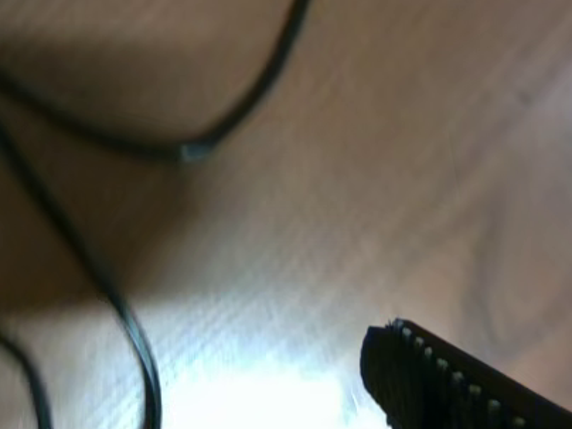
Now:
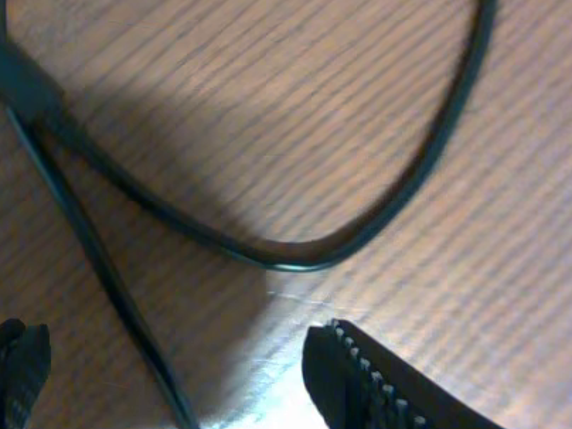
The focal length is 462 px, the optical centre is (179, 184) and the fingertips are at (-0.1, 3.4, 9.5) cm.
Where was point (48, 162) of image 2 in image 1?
out of view
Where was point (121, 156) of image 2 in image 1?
[27, 82]
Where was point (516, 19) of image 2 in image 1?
out of view
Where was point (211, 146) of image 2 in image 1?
[100, 68]
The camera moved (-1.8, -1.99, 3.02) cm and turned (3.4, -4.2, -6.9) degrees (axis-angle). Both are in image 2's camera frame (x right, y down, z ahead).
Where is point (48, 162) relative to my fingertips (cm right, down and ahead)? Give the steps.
In image 1: out of view, so can't triangulate
Estimated depth ~ 11.0 cm
Right of the camera = (x - centre x) * depth / focal length = (48 - 179) * 11.0 / 462 = -3.1 cm
Down from the camera = (y - centre y) * depth / focal length = (162 - 184) * 11.0 / 462 = -0.5 cm
Offset = (right, down, depth) - fingertips = (-3.1, -0.5, 11.0) - (-0.1, 3.4, 9.5) = (-3.0, -3.9, 1.5) cm
Between the fingers? no
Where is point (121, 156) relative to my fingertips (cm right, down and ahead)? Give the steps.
In image 1: (27, 82)
Lens distortion: small
With the camera's turn undone = (27, 82) rotated by (-3.4, 4.2, 6.9) degrees = (76, 97)
Disparity in y = 97 - 156 = -59 px
Pixels from centre = 97 - 184 = -87 px
Depth = (focal length * move down - pixels from centre * move ahead) / disparity = (462 * (-1.99) - (-87) * 3.02) / (-59) = (-919.38 - (-262.74)) / (-59) = -656.64 / (-59) = 11.1 cm
Right of the camera = (x - centre x) * depth / focal length = (121 - 179) * 11.1 / 462 = -1.4 cm
Down from the camera = (y - centre y) * depth / focal length = (156 - 184) * 11.1 / 462 = -0.7 cm
Offset = (right, down, depth) - fingertips = (-1.4, -0.7, 11.1) - (-0.1, 3.4, 9.5) = (-1.3, -4.1, 1.6) cm
Between the fingers? no
